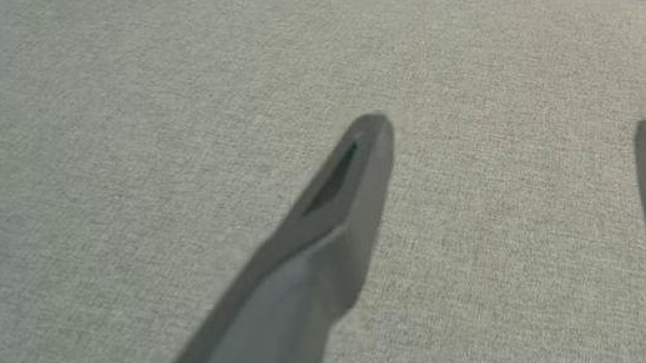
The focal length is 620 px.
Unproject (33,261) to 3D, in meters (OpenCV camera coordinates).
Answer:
(-0.113, 0.030, 0.291)

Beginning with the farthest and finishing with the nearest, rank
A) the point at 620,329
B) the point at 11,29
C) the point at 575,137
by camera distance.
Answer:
the point at 11,29 → the point at 575,137 → the point at 620,329

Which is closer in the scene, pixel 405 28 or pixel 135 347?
pixel 135 347

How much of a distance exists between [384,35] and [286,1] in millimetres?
81

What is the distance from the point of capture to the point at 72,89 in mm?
366

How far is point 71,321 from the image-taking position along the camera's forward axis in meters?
0.270

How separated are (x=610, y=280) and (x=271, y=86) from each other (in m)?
0.202

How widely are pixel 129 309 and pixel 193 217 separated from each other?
1.74 inches

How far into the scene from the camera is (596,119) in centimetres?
29.8

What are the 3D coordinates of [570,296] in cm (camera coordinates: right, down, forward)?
(9.5, 4.7, 23.4)

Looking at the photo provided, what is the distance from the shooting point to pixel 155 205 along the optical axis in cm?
29.9

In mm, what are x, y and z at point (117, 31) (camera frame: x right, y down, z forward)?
(-122, -92, 406)

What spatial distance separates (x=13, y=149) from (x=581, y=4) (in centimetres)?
34.8

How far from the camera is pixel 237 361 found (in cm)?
7.3

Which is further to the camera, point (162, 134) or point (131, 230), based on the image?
point (162, 134)

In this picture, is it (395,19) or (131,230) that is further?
(395,19)

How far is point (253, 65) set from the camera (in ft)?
1.188

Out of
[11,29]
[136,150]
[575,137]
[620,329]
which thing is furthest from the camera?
[11,29]

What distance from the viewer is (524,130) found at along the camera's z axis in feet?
0.977

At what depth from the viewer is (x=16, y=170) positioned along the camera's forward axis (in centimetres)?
32.9

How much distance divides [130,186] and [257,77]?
0.287 feet

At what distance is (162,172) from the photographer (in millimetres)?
312

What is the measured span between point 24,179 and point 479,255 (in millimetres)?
210
